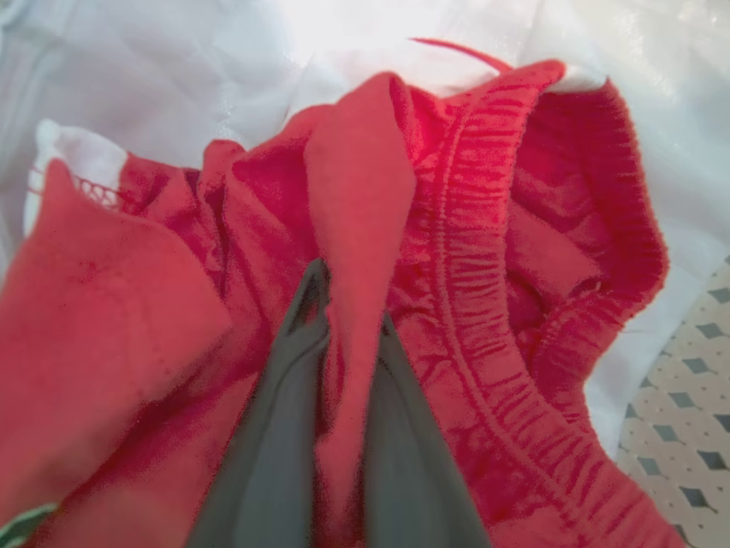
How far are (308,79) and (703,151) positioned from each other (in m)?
0.139

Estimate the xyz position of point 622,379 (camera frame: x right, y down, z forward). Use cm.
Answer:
(10.1, 4.1, 17.5)

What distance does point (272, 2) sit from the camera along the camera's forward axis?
137 mm

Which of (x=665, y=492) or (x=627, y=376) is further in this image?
(x=627, y=376)

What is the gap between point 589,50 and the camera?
0.150 meters

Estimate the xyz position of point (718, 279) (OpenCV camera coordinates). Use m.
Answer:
(0.127, 0.002, 0.158)

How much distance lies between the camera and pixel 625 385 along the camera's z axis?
0.174 metres

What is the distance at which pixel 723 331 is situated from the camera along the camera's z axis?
15.2cm

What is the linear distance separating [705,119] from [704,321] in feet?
0.233

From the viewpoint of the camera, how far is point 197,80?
132 millimetres

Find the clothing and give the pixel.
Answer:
(506,236)

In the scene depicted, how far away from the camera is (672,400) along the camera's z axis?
0.160 metres

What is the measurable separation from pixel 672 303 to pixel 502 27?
12.2cm

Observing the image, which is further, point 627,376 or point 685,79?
point 627,376

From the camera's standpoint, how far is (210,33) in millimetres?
128

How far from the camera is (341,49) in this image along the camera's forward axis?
145mm

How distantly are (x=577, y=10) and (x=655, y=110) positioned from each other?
46 mm
